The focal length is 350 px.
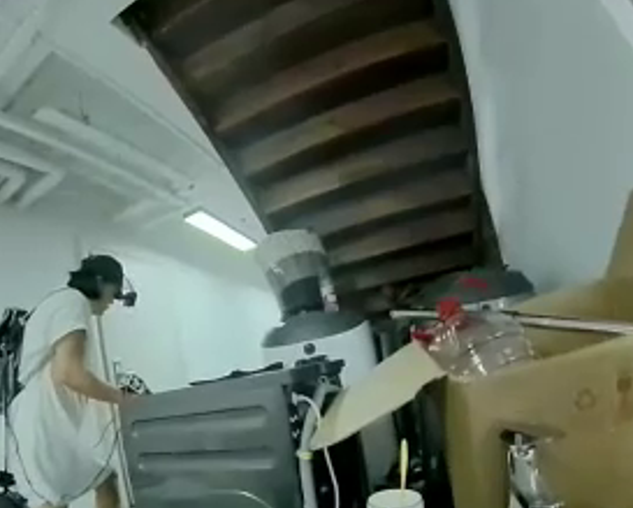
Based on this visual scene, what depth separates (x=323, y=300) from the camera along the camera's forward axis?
5.847 ft

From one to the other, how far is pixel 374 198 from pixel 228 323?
2.405m

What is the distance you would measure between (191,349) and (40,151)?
218.3 cm

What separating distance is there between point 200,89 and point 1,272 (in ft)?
5.182

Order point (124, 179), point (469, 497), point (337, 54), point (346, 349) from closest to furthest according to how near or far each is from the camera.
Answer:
1. point (469, 497)
2. point (346, 349)
3. point (337, 54)
4. point (124, 179)

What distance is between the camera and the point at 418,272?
259.9cm

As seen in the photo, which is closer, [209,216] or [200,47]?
[200,47]

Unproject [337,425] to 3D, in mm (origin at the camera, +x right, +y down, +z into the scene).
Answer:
(49, 296, 581)

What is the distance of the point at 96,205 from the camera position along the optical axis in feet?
8.514

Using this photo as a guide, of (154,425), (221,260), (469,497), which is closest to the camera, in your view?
(469,497)

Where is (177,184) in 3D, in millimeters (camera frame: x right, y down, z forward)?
(-1052, -591, 2700)

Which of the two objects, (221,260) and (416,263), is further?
(221,260)

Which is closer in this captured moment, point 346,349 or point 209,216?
point 346,349

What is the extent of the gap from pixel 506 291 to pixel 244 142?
1.496 meters

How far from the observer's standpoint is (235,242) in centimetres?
387.3

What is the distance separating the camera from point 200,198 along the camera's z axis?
3.183 meters

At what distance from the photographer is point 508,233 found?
2.259m

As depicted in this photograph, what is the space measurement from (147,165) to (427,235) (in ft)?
6.292

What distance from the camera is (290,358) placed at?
1517mm

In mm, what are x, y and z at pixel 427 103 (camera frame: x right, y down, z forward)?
(572, -765, 1874)

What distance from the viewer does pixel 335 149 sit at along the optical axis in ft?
6.831

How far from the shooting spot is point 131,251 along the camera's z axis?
2.828 metres

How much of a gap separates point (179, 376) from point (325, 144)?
2247 mm
